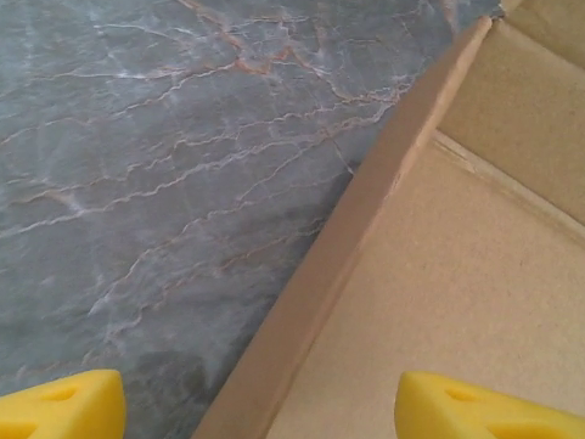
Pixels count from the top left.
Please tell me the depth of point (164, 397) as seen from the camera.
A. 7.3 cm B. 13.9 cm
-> B. 13.9 cm
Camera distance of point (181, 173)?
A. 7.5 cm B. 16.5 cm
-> B. 16.5 cm
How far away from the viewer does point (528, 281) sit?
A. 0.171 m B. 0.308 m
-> A. 0.171 m
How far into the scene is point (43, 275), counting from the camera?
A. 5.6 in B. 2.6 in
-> A. 5.6 in
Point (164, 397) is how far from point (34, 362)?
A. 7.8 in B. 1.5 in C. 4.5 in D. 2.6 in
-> B. 1.5 in
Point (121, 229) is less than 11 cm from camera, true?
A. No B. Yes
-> A. No
